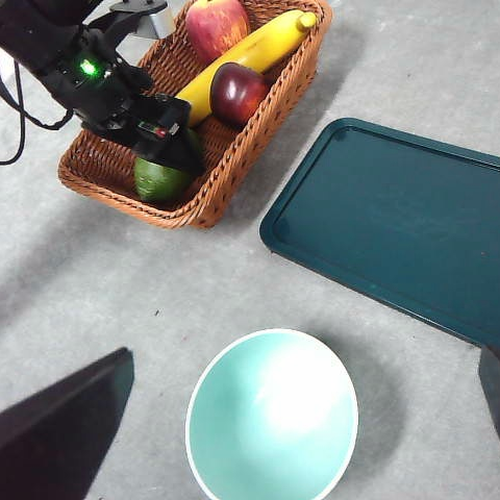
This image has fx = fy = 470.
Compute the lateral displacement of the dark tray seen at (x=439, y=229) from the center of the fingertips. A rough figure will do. Right 113 mm
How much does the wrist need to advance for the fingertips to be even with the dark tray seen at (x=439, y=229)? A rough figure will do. 276 mm
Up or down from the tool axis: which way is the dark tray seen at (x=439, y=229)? Down
